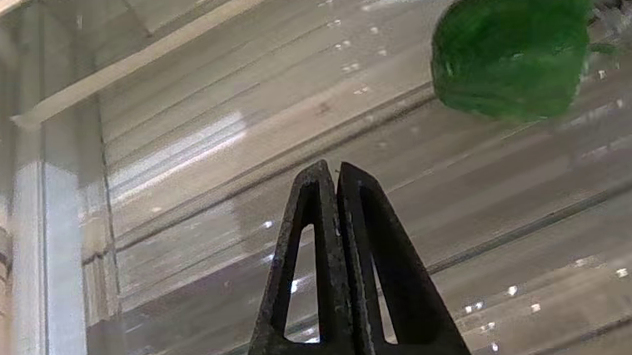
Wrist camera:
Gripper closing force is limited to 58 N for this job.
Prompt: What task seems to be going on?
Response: The robot seems to be about to pick up or has just put down a green object.

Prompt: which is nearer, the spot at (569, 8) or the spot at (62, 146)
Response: That would be the spot at (569, 8).

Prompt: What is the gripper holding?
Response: The gripper isn't holding anything.

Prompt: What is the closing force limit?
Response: 58 N

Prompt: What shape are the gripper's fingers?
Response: Long, tapered, with open slots

